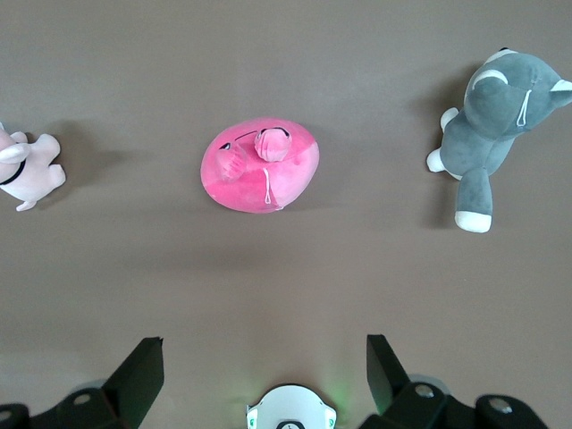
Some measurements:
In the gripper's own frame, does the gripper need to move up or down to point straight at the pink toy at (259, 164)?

up

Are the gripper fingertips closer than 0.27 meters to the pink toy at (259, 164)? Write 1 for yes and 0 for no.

0

